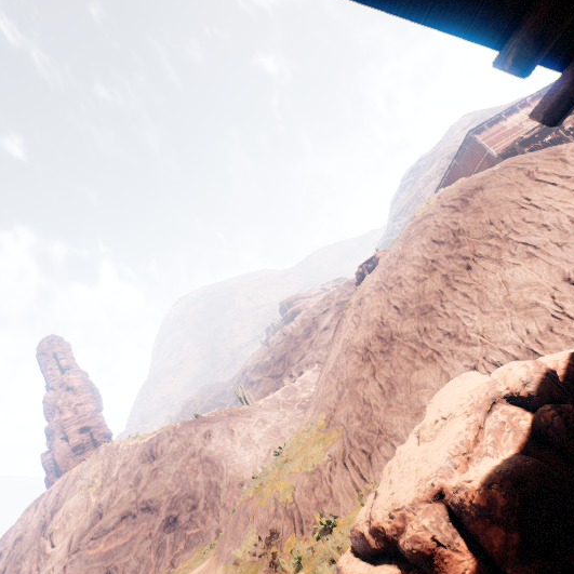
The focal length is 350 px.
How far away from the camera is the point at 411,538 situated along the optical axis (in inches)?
138

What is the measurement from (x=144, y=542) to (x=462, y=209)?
2741cm

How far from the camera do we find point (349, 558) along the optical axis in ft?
13.8

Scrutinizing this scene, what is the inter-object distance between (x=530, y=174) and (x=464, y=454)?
40.0 ft

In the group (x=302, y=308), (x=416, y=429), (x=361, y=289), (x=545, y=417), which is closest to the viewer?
(x=545, y=417)

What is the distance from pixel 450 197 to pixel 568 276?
6579 millimetres

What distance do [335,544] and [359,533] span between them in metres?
5.66

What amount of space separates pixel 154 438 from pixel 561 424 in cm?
3264

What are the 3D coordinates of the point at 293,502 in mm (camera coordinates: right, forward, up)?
(203, 11080, -7187)

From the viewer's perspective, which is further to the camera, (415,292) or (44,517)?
(44,517)

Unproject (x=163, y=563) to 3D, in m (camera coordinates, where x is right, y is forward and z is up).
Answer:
(-7.69, 20.20, -17.26)

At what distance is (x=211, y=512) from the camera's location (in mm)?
22505

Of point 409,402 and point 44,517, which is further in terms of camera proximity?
point 44,517

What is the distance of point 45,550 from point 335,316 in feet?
144

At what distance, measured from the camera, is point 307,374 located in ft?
159

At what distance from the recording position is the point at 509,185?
12947mm

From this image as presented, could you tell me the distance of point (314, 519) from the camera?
10405mm

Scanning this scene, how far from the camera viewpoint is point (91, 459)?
34.5m

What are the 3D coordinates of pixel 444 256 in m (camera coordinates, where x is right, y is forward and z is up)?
(6.16, 13.88, 1.12)

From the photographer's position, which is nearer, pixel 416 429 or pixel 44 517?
pixel 416 429

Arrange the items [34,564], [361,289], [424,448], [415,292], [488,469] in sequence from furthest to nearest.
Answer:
[34,564] > [361,289] > [415,292] > [424,448] > [488,469]

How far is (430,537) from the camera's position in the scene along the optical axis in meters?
3.42

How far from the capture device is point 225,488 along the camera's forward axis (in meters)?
24.1
